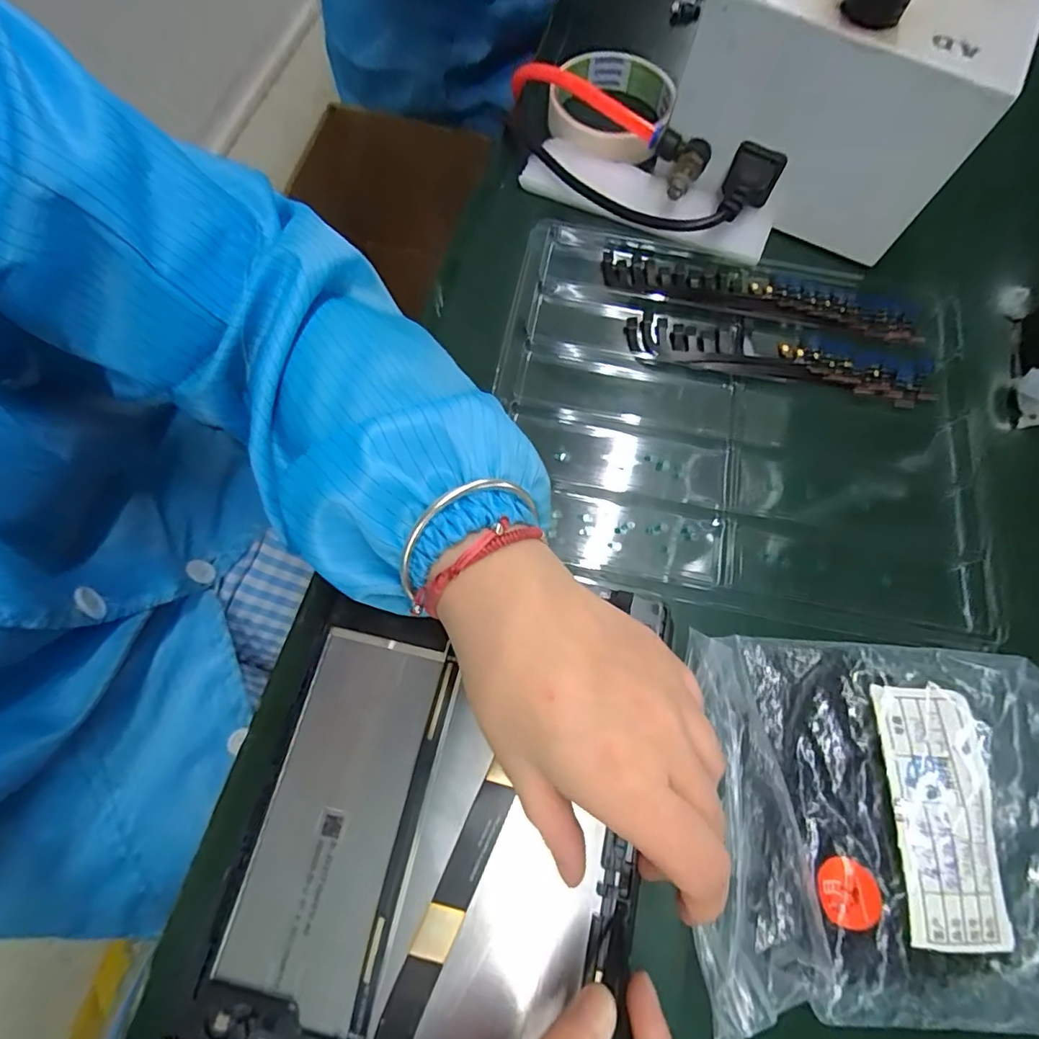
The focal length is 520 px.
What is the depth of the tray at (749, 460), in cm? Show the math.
Edges: (493, 377), (983, 518)
Real size ≈ 28.4 cm
Size in pixels = √((983 − 493)² + (518 − 377)²) = 510 px
Distance from the camera = focal length × real size ÷ size in pixels = 520 × 28.4 ÷ 510 = 29.0 cm
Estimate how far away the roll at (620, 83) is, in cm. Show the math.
Edges: (547, 103), (675, 103)
Real size ≈ 8.5 cm
Size in pixels = 675 − 547 = 128 px
Distance from the camera = focal length × real size ÷ size in pixels = 520 × 8.5 ÷ 128 = 34.5 cm
